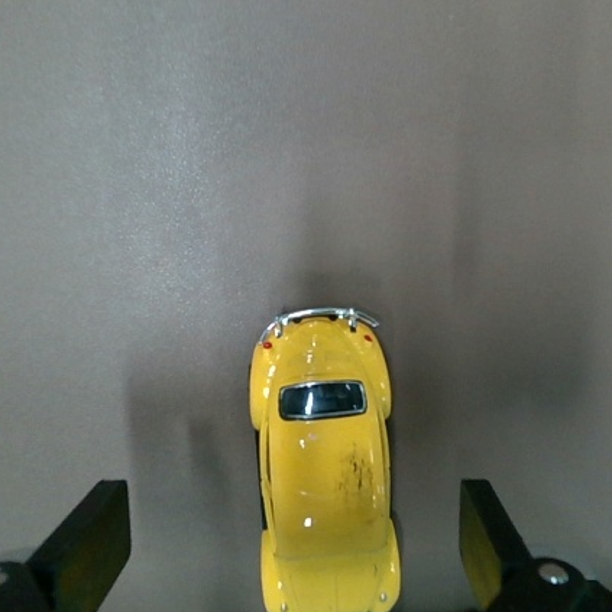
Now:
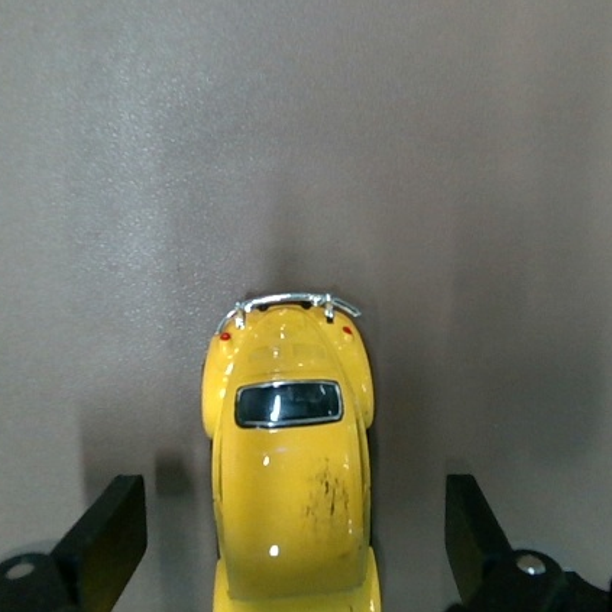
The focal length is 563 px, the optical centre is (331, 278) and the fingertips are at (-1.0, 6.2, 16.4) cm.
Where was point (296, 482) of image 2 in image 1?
[330, 463]
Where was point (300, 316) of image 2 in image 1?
[328, 326]
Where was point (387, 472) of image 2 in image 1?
[403, 454]
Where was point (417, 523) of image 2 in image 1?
[430, 498]
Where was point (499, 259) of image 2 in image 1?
[500, 264]
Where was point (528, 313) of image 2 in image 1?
[528, 311]
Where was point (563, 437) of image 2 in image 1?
[560, 429]
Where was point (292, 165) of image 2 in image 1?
[316, 176]
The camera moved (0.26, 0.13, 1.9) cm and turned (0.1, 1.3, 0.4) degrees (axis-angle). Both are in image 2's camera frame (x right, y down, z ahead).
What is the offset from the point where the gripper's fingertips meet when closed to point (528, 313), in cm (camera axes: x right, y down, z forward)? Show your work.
Same point in image 1: (528, 311)
Lens distortion: small, but there's too little parallax to triangulate reliably
Estimated depth ≈ 17.0 cm
Right of the camera = (x - centre x) * depth / focal length = (528 - 331) * 17.0 / 563 = 5.9 cm
Down from the camera = (y - centre y) * depth / focal length = (313 - 278) * 17.0 / 563 = 1.1 cm
From the fingertips = (right, down, depth) - fingertips = (5.9, 1.1, 17.0) - (-1.0, 6.2, 16.4) = (6.9, -5.1, 0.6) cm
Between the fingers? no
